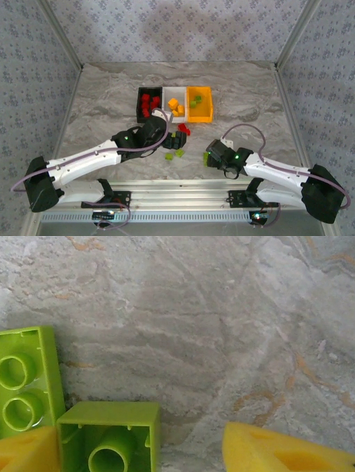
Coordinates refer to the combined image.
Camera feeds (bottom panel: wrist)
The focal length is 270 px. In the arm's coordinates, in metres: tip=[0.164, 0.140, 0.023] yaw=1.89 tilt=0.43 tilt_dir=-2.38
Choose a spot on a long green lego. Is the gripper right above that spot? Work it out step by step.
Long green lego: at (14, 384)
Spot straight below the gripper: (143, 437)
Error right in the image ≈ -0.050 m
Error up in the image ≈ 0.018 m
Image right, in the arm's axes = (cos(yaw), sin(yaw)) = (cos(1.89), sin(1.89)) = (-0.314, 0.949)
Image up, in the arm's axes = (-sin(yaw), cos(yaw)) = (-0.949, -0.314)
Move = error right · image right + error up · image up = -0.050 · (-0.314, 0.949) + 0.018 · (-0.949, -0.314) = (-0.001, -0.053) m
New position = tip + move = (0.164, 0.140) + (-0.001, -0.053) = (0.163, 0.087) m
Distance to move = √((-0.001)² + (-0.053)²) = 0.053 m
Lined up (within 0.02 m)? 0.053 ≥ 0.02, so no
